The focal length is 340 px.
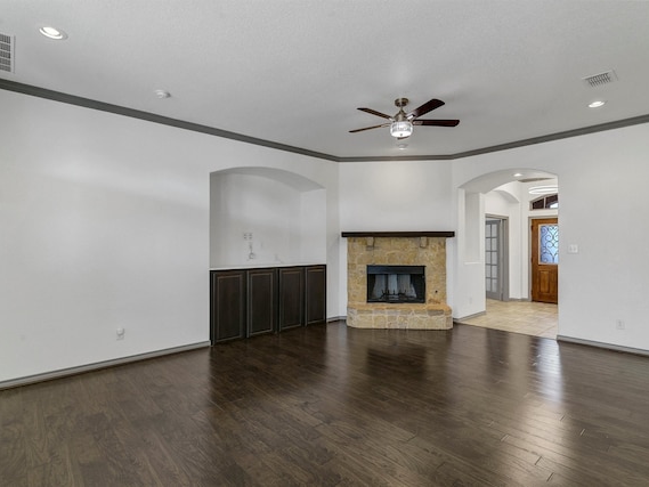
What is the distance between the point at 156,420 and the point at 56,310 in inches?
71.6

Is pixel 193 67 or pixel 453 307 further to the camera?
pixel 453 307

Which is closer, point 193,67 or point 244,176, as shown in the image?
point 193,67

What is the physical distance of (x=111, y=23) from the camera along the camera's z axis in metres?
2.46

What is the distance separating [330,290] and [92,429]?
161 inches

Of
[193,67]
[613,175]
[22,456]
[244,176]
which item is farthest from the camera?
[244,176]

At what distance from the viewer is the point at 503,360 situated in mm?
4048

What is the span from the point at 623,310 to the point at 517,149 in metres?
2.64

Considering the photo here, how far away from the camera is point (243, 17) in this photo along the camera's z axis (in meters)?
2.39

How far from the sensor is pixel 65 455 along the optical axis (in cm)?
226

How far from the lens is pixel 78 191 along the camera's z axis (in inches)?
145

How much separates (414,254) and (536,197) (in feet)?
14.1

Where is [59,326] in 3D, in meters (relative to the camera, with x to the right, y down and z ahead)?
(-2.76, 0.87, 3.55)

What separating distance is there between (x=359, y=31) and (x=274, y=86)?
1.18 metres

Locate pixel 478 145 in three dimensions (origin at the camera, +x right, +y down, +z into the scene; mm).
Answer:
(2480, -1580, 5452)

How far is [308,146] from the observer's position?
5.58 metres

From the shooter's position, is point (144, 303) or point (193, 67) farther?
point (144, 303)

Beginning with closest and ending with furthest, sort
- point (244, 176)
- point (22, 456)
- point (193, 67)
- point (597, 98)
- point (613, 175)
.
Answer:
point (22, 456) → point (193, 67) → point (597, 98) → point (613, 175) → point (244, 176)

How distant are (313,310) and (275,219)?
1.80 m

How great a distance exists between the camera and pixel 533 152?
5.12 m

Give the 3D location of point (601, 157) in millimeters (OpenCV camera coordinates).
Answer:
(3723, -1149, 4539)

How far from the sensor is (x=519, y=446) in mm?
2321

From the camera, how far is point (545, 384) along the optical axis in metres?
3.35
